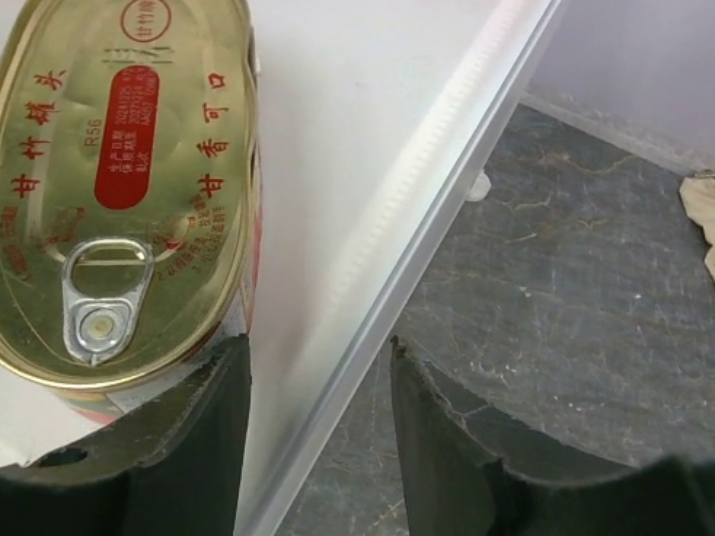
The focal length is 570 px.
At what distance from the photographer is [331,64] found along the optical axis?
22.1 centimetres

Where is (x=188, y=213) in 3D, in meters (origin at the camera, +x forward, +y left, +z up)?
(0.135, 0.041, 0.013)

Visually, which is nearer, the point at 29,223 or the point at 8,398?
the point at 29,223

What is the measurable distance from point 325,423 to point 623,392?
1.348 feet

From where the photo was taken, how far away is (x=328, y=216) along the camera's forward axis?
18.9cm

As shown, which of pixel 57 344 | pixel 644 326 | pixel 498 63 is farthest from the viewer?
pixel 644 326

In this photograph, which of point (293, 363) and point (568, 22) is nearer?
point (293, 363)

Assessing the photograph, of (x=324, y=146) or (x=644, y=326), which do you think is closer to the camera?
(x=324, y=146)

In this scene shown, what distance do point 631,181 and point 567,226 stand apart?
0.097 meters

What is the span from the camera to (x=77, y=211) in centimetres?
13.4

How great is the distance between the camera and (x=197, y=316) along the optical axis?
0.407 feet

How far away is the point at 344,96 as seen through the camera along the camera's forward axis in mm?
214

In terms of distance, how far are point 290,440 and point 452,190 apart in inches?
4.13

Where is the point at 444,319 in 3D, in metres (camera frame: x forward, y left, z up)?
(0.513, -0.078, -0.047)

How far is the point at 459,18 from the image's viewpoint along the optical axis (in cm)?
23.7

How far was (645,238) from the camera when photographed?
1.890 feet

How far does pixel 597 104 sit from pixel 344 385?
53.4 cm

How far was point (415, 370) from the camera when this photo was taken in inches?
4.55

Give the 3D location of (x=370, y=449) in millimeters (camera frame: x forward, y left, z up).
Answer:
(456, -10, -147)

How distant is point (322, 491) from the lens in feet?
1.434

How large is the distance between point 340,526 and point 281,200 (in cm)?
32.4

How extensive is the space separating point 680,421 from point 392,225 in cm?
43.3

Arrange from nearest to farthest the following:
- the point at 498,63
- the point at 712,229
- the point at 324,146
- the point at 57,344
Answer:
the point at 57,344 → the point at 324,146 → the point at 498,63 → the point at 712,229
